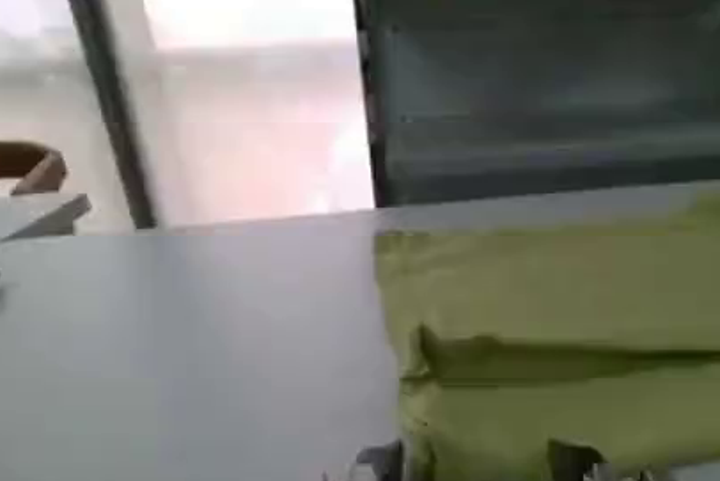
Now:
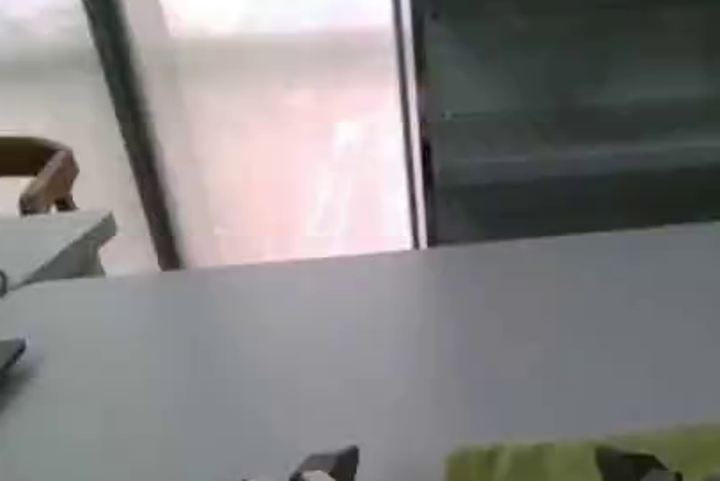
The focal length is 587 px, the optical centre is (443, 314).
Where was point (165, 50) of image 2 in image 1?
[151, 62]
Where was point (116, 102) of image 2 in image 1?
[104, 108]
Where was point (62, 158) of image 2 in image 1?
[52, 161]
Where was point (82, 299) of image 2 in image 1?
[56, 253]
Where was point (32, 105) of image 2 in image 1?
[26, 112]
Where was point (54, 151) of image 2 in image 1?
[44, 154]
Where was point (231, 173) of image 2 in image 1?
[213, 175]
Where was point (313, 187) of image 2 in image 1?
[289, 188]
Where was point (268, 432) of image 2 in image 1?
[174, 322]
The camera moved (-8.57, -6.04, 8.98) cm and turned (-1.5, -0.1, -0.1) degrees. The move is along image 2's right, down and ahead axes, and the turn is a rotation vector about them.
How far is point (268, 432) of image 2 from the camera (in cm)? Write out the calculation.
In image 1: (174, 322)
Lens distortion: small
Corrected for the turn = (174, 322) rotated by (1.5, 0.1, 0.1) degrees = (175, 306)
Shift in y = 306 - 432 = -126 px
Pixels from centre = 306 - 314 = -8 px
Depth = (focal length · move down - pixels from centre · move ahead) / shift = (587 · (-6.04) - (-8) · 8.98) / (-126) = (-3545.48 - (-71.84)) / (-126) = -3473.64 / (-126) = 27.6 cm
